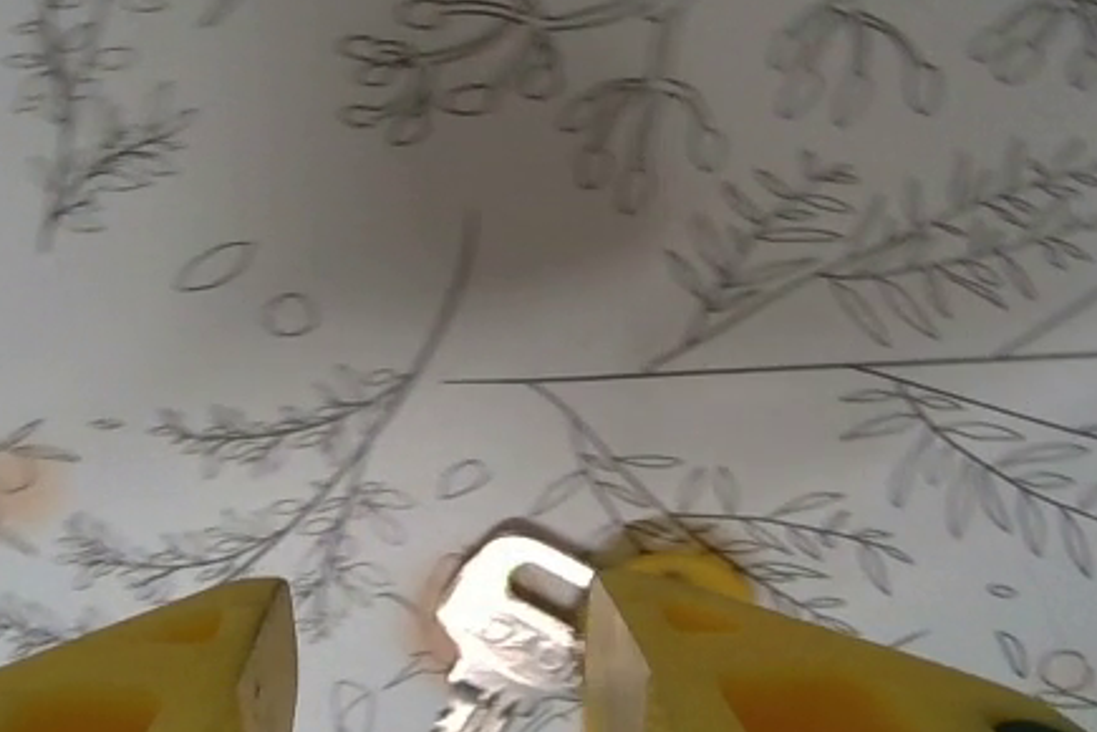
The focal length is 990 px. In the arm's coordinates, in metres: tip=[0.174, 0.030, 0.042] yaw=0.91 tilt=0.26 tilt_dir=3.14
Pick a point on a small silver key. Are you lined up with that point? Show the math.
Small silver key: pixel (482, 657)
Going straight down, the gripper lands at: (479, 461)
Gap right in the image ≈ 0.000 m
Gap up in the image ≈ -0.029 m
Image right, in the arm's axes = (cos(yaw), sin(yaw)) = (cos(0.91), sin(0.91)) = (0.614, 0.790)
Image up, in the arm's axes = (-sin(yaw), cos(yaw)) = (-0.790, 0.614)
Move = gap right × image right + gap up × image up = 0.000 × (0.614, 0.790) + (-0.029) × (-0.790, 0.614) = (0.023, -0.018) m
Goal = tip + move = (0.174, 0.030) + (0.023, -0.018) = (0.197, 0.012) m
Length of the move = √(0.023² + (-0.018)²) = 0.029 m
Lined up (within 0.02 m)? 0.029 ≥ 0.02, so no
